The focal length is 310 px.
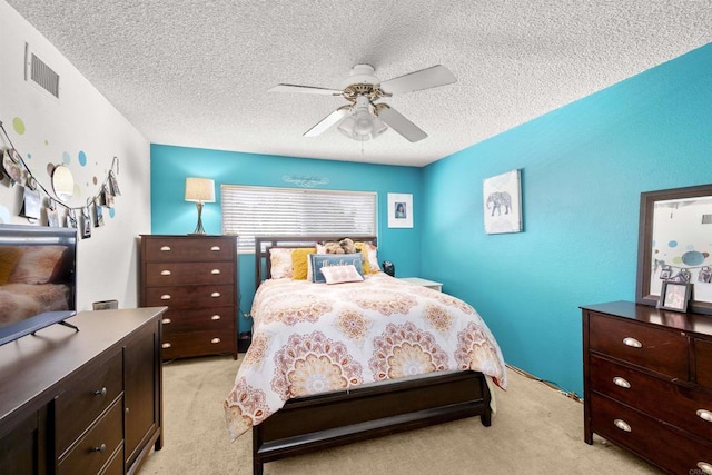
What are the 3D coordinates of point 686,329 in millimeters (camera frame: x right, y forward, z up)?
(1558, 1479, -435)

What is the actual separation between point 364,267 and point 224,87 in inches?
89.7

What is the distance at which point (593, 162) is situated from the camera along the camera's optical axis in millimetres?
2414

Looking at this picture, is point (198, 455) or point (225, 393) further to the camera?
point (225, 393)

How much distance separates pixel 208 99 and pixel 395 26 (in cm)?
159

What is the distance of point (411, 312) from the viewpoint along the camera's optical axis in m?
2.10

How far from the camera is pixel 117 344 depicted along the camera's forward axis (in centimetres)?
131

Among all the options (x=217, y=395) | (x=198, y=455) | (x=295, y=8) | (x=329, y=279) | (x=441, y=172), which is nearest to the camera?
(x=295, y=8)

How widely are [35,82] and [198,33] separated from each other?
0.89 meters

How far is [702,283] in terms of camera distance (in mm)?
1739

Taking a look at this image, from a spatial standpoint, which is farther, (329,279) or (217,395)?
(329,279)

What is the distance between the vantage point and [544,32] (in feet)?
5.58

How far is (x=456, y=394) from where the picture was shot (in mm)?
2109

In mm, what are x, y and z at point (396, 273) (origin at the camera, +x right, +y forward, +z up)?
(589, 4555, -516)

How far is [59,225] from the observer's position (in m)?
1.85

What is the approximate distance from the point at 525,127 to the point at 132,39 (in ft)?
10.2

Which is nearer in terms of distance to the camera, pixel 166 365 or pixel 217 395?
pixel 217 395

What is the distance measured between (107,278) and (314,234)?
2245 mm

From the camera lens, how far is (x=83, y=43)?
1774 mm

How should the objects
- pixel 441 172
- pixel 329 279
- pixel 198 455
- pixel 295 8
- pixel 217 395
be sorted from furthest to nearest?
pixel 441 172, pixel 329 279, pixel 217 395, pixel 198 455, pixel 295 8

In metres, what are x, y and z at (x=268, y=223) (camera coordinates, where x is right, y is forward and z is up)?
(-1.12, 4.02, 0.18)

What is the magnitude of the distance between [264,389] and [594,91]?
3.05 m

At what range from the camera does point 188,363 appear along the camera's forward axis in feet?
10.6
